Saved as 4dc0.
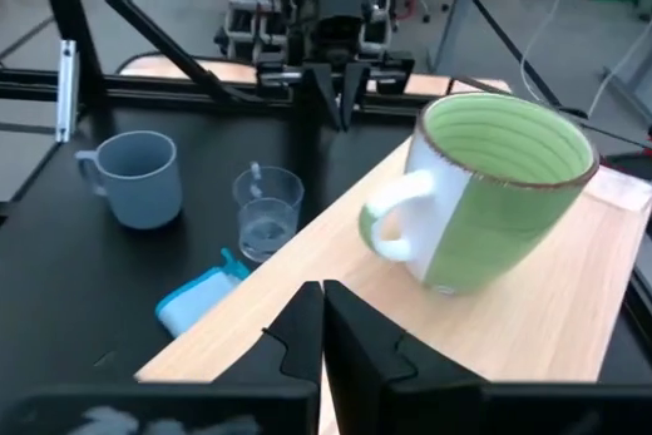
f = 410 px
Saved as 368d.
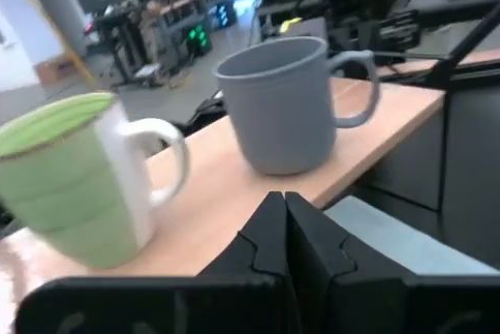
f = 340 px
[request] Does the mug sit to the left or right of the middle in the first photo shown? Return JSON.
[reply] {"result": "right"}
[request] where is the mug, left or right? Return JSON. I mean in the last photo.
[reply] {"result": "left"}
